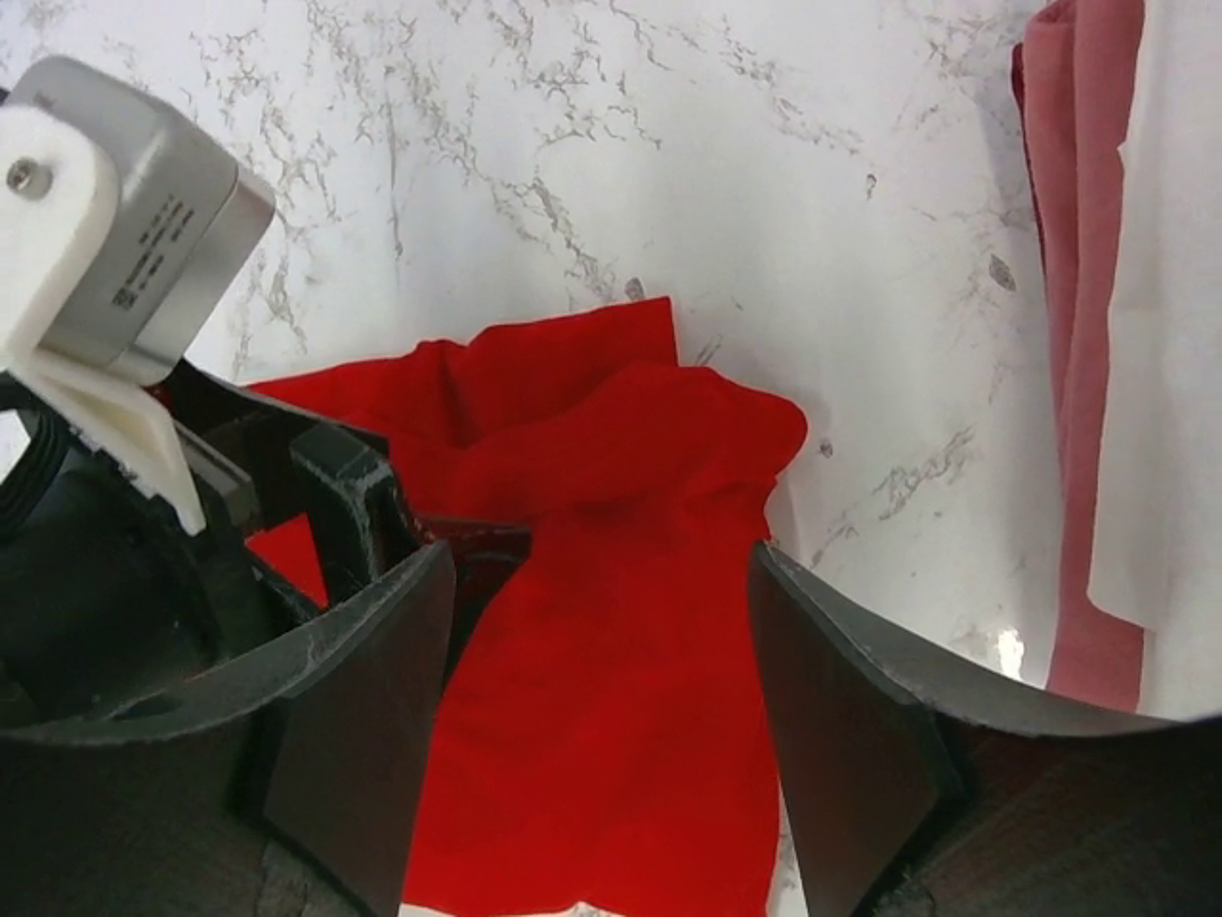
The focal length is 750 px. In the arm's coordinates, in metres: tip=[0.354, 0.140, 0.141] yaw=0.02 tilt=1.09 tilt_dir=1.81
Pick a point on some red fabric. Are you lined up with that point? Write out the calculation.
Red fabric: at (604, 774)
Going straight down, the gripper lands at: (725, 575)
Error right in the image ≈ -0.041 m
Error up in the image ≈ -0.064 m
Image right, in the arm's axes = (cos(yaw), sin(yaw)) = (cos(0.02), sin(0.02)) = (1.000, 0.020)
Image up, in the arm's axes = (-sin(yaw), cos(yaw)) = (-0.020, 1.000)
Move = error right · image right + error up · image up = -0.041 · (1.000, 0.020) + (-0.064) · (-0.020, 1.000) = (-0.040, -0.065) m
Target = tip + move = (0.354, 0.140) + (-0.040, -0.065) = (0.314, 0.075) m
Length of the move = √((-0.040)² + (-0.065)²) = 0.076 m
Lined up (within 0.02 m)? 0.076 ≥ 0.02, so no
